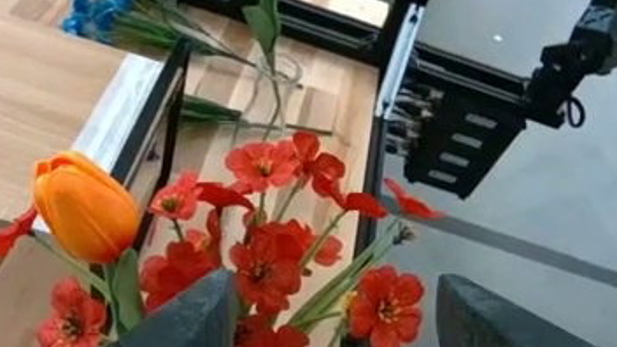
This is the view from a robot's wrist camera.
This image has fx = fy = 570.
<question>left or right for the orange tulip @ x=86, y=207</question>
<answer>left</answer>
<question>What's the approach-axis offset to the orange tulip @ x=86, y=207 from the fingertips?</question>
<answer>around 94 mm</answer>
